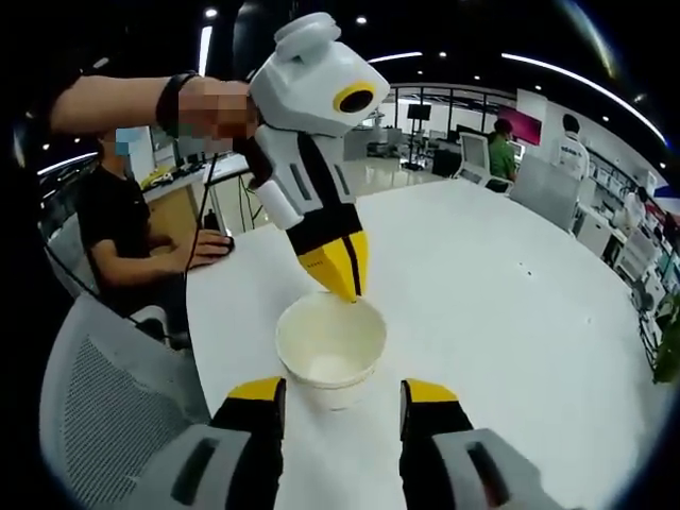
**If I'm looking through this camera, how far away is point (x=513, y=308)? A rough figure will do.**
about 30 cm

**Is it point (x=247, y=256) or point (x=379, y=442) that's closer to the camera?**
point (x=379, y=442)

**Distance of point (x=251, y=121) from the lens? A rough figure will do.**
about 12 cm

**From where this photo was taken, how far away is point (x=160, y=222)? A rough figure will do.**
about 124 cm

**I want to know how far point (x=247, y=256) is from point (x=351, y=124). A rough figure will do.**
about 36 cm

